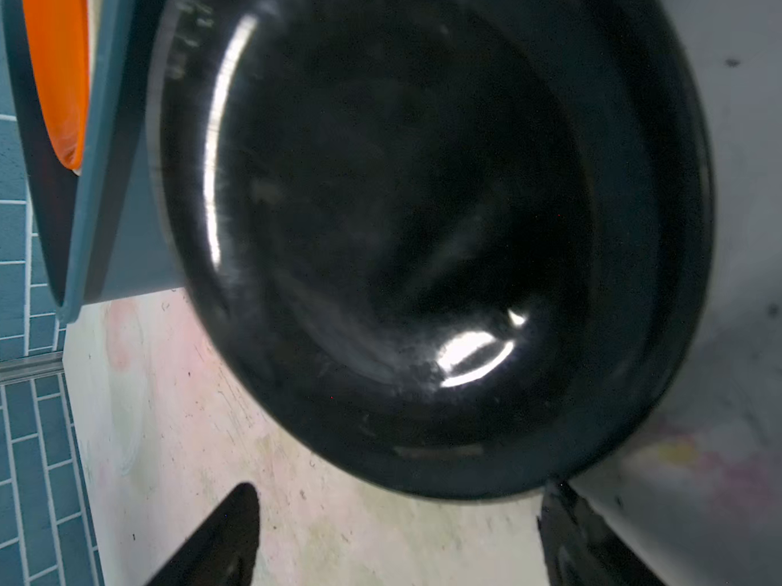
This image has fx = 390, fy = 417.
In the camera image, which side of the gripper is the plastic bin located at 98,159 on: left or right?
left
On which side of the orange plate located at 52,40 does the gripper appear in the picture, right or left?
right
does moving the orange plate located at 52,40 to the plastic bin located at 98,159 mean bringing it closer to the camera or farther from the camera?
closer
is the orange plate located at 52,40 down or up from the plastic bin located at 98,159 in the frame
up
